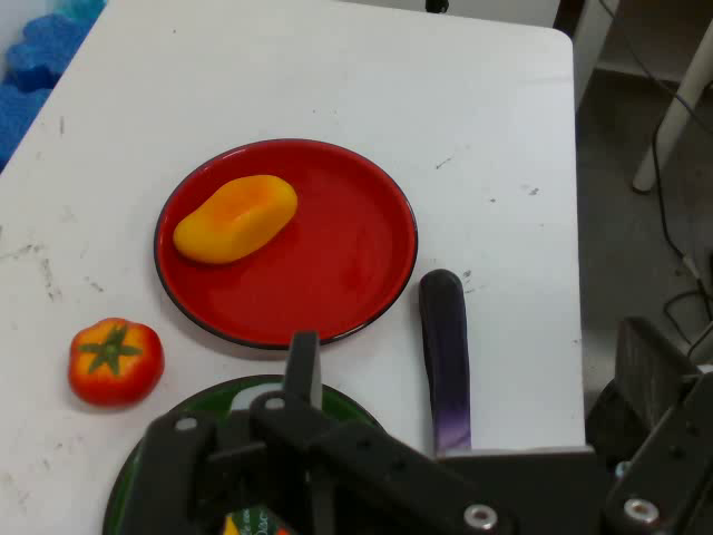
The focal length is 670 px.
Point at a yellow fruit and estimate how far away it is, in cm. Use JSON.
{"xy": [248, 208], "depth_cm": 60.9}
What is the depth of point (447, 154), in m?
0.720
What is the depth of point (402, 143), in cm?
72.6
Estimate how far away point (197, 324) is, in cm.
58.5
